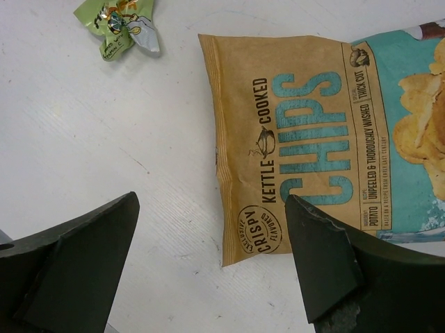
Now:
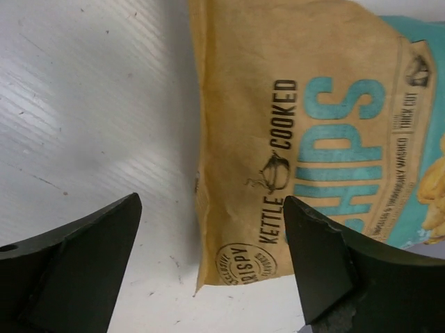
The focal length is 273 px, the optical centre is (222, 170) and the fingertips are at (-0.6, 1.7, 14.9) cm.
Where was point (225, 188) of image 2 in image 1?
[237, 161]
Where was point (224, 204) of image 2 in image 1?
[237, 174]
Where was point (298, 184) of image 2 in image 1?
[282, 147]
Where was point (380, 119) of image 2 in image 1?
[341, 95]
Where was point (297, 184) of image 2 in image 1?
[281, 147]
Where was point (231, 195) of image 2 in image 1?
[240, 165]
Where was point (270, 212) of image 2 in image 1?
[266, 173]
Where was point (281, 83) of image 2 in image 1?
[257, 81]
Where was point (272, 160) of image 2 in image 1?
[262, 133]
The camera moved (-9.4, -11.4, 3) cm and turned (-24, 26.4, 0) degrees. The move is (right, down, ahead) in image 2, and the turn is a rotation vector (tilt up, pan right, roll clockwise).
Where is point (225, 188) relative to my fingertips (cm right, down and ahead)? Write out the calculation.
In image 1: (237, 161)
Lens distortion: small
Corrected for the turn = (237, 161) rotated by (24, -26.4, 0) degrees = (96, 28)
Disparity in y = 28 - 188 = -160 px
Pixels from centre = 28 - 170 = -142 px
Depth = (focal length * move down - pixels from centre * move ahead) / disparity = (273 * (-11.4) - (-142) * 3) / (-160) = (-3112.2 - (-426)) / (-160) = -2686.2 / (-160) = 16.8 cm
Right of the camera = (x - centre x) * depth / focal length = (225 - 222) * 16.8 / 273 = 0.2 cm
Down from the camera = (y - centre y) * depth / focal length = (188 - 170) * 16.8 / 273 = 1.1 cm
Offset = (right, down, depth) - fingertips = (0.2, 1.1, 16.8) - (-0.6, 1.7, 14.9) = (0.8, -0.6, 1.9) cm
Would the fingertips close on that exact spot? no
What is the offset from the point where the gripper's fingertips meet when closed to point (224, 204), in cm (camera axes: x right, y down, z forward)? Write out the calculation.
In image 1: (237, 174)
Lens distortion: small
Corrected for the turn = (237, 174) rotated by (24, -26.4, 0) degrees = (98, 45)
Disparity in y = 45 - 204 = -159 px
Pixels from centre = 45 - 170 = -125 px
Depth = (focal length * move down - pixels from centre * move ahead) / disparity = (273 * (-11.4) - (-125) * 3) / (-159) = (-3112.2 - (-375)) / (-159) = -2737.2 / (-159) = 17.2 cm
Right of the camera = (x - centre x) * depth / focal length = (224 - 222) * 17.2 / 273 = 0.1 cm
Down from the camera = (y - centre y) * depth / focal length = (204 - 170) * 17.2 / 273 = 2.1 cm
Offset = (right, down, depth) - fingertips = (0.1, 2.1, 17.2) - (-0.6, 1.7, 14.9) = (0.7, 0.4, 2.3) cm
Would the fingertips close on that exact spot? no
